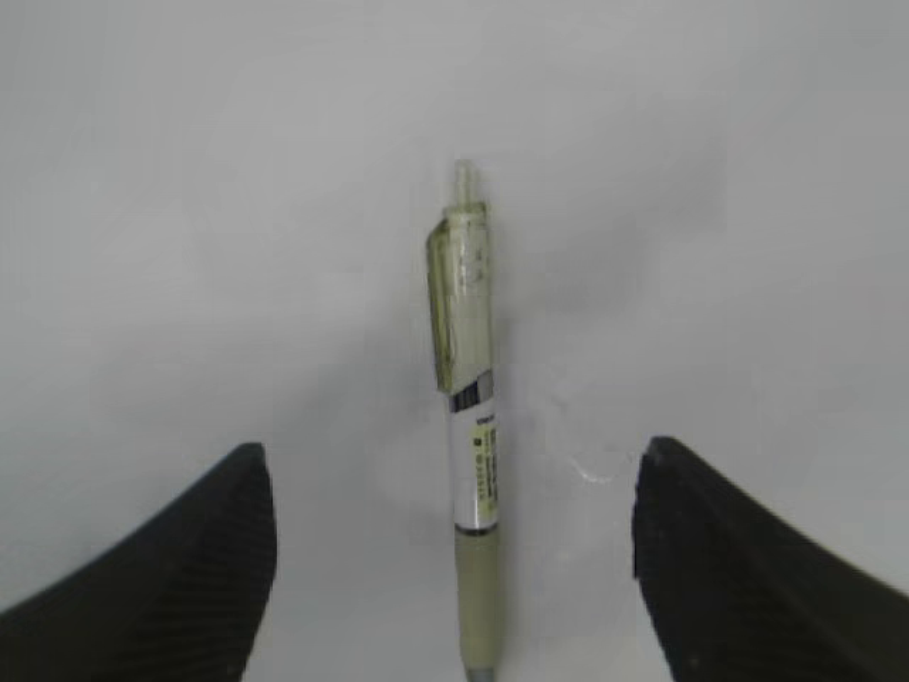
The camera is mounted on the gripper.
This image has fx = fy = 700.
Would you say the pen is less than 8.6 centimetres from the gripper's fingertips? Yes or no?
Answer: Yes
